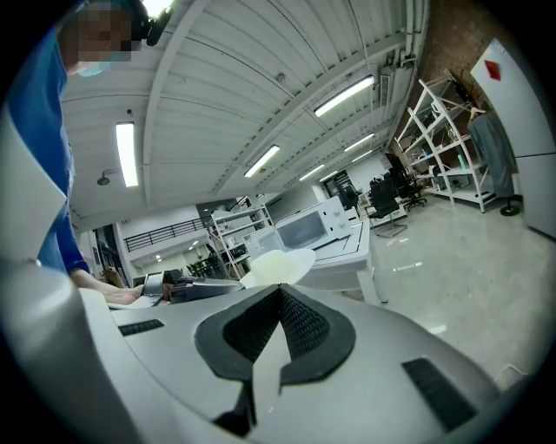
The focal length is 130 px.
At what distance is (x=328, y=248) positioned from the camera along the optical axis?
71.6 cm

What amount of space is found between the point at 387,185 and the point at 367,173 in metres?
3.042

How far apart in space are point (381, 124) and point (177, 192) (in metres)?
6.929

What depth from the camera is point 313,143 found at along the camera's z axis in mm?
3636

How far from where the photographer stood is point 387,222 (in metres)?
2.561

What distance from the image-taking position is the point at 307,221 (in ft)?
2.648

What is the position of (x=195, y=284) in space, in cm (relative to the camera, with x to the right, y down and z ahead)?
(-11.9, 8.9, 15.6)

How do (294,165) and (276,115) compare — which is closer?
(276,115)

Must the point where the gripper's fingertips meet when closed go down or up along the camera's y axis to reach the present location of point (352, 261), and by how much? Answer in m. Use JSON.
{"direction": "down", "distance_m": 0.110}

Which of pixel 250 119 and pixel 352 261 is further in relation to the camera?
pixel 250 119

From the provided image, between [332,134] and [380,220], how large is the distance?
271.6 centimetres

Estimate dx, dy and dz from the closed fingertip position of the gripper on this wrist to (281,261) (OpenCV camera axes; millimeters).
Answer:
(8, 15, 107)

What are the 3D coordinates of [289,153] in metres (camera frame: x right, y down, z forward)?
(0.277, -2.097, 3.767)

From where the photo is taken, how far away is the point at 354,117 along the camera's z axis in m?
2.776

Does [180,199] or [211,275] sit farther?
[211,275]

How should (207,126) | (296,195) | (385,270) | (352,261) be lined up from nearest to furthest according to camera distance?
(352,261) → (385,270) → (207,126) → (296,195)

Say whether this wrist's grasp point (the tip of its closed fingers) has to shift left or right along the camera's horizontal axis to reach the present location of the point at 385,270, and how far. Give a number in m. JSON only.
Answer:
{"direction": "right", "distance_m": 1.250}

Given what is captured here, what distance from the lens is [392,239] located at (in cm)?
181.9

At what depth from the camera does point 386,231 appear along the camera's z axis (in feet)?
7.380

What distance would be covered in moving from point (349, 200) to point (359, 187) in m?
2.042

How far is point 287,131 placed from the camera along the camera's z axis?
2678 millimetres

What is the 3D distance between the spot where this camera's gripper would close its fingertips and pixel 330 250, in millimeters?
649

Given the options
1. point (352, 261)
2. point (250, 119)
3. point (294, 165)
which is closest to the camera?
point (352, 261)

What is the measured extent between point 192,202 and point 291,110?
11.078 feet

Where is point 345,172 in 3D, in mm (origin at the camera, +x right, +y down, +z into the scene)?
(2547, -1936, 4703)

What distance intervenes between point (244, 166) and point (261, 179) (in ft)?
5.618

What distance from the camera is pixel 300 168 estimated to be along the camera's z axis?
4849 millimetres
